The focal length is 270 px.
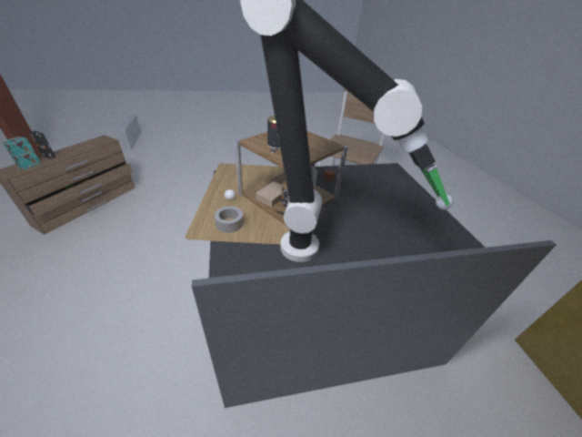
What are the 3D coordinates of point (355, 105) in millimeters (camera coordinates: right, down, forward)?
(526, -928, 2238)

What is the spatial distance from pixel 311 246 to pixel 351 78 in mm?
550

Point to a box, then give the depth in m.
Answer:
(270, 194), 1.189 m

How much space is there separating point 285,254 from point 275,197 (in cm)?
30.5

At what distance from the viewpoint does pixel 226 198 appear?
47.39 inches

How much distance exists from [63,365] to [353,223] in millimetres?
1471

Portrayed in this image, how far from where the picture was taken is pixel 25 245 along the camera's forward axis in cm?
181.6

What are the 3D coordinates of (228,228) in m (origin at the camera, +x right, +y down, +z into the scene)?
(-0.238, 0.040, 1.044)

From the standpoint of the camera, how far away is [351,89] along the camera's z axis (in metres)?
0.647

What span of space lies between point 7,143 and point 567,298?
3.053m

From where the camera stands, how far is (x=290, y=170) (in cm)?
77.9

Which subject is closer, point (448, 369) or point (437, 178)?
point (437, 178)

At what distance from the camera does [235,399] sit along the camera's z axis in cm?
112.4

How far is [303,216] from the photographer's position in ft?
2.766

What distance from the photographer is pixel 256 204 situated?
1.202m

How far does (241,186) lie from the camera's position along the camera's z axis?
122.7 centimetres

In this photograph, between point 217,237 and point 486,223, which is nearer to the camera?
point 217,237

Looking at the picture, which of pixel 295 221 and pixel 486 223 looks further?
pixel 486 223
